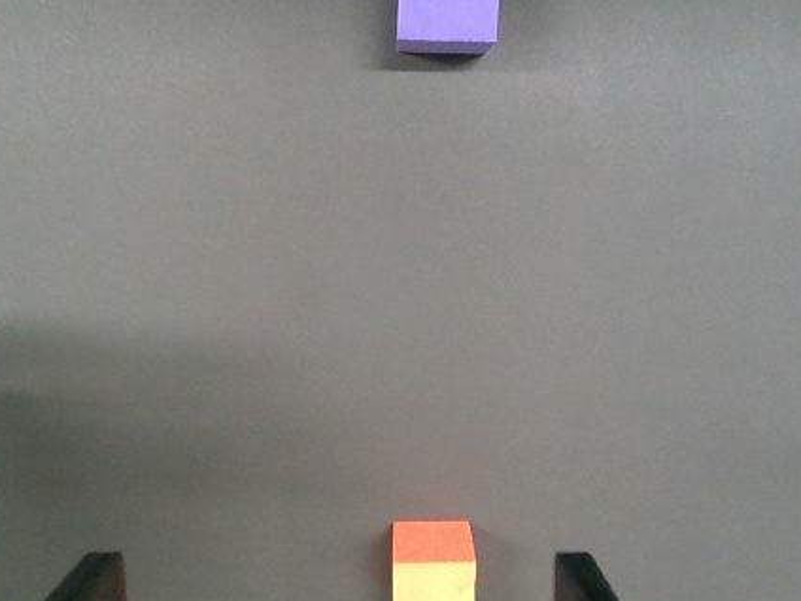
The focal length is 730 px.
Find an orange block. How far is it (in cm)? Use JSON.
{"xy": [433, 549], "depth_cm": 54.6}
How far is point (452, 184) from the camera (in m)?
0.526
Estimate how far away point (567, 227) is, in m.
0.530
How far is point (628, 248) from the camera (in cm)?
53.2
